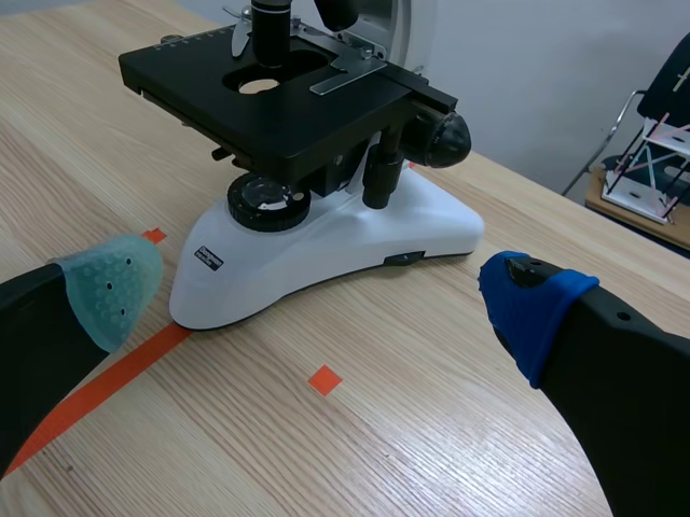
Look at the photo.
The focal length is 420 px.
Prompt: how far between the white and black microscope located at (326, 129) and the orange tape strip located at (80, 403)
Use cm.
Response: 25.0cm

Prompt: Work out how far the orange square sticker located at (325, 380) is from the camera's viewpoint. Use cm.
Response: 32.6cm

